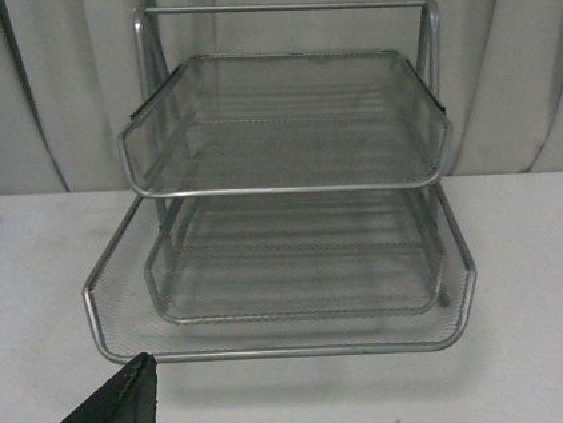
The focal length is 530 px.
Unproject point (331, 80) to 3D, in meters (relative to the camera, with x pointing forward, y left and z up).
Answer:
(0.721, -0.068, 0.176)

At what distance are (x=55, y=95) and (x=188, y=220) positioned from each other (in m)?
0.248

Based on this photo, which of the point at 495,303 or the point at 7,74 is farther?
the point at 7,74

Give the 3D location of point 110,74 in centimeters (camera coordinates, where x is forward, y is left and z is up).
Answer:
(67.3, 21.0, 16.9)

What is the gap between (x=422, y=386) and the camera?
17.12 inches

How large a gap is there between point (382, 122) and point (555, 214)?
257 mm

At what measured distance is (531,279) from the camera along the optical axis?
0.559 meters

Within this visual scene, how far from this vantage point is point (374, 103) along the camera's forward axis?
0.736 meters

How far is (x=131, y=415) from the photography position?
86 millimetres

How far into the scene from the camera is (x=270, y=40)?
0.696 metres

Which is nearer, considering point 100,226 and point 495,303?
point 495,303

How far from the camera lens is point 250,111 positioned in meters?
0.745

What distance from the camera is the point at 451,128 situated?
41.6cm

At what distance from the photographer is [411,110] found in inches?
22.69

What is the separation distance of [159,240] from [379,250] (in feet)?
0.812

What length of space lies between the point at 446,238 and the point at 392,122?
246mm

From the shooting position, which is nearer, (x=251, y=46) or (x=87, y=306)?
(x=87, y=306)

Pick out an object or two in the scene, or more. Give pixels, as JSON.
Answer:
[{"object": "rack", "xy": [284, 136]}]
